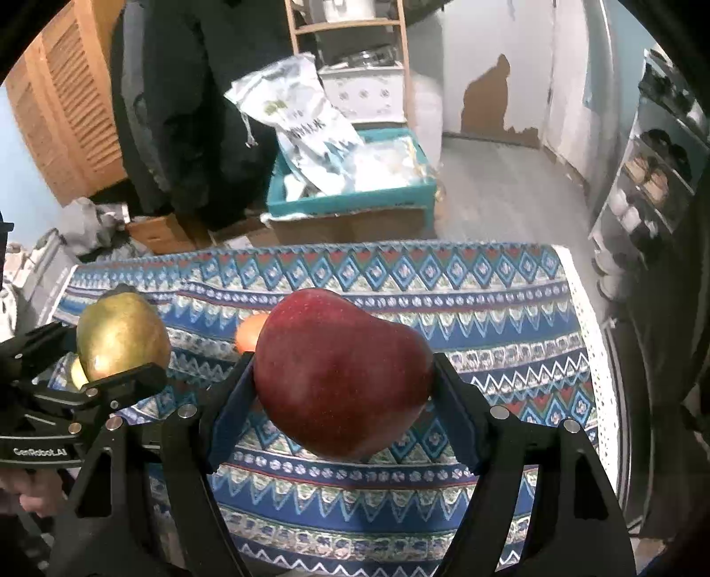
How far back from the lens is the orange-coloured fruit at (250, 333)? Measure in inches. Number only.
10.9

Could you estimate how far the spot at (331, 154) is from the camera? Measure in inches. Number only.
20.8

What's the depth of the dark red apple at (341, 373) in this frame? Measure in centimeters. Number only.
8.6

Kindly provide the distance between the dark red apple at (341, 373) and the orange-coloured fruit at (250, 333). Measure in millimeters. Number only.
215

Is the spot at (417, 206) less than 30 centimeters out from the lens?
no

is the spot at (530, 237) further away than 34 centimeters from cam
yes

